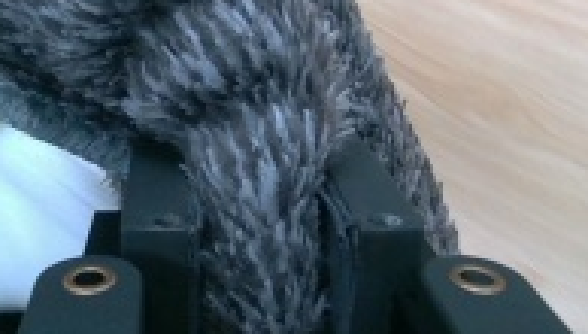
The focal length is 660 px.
Query: closer to camera: the surface at x=386, y=214 or the surface at x=498, y=31?
Result: the surface at x=386, y=214
Query: Depth to the surface at x=459, y=101, please. Give it in mm.
Result: about 297 millimetres
Query: depth from camera for the surface at x=337, y=144
Give it in mm.
Result: about 93 millimetres
Query: From where this photo was taken, how far away is the surface at x=89, y=126 (mm)?
Result: about 90 millimetres
Query: From where this photo was taken, how far away is the surface at x=368, y=174 (mm)?
Result: about 89 millimetres
Query: Estimate the camera's range to the surface at x=328, y=305. Give it in mm.
Result: about 84 millimetres
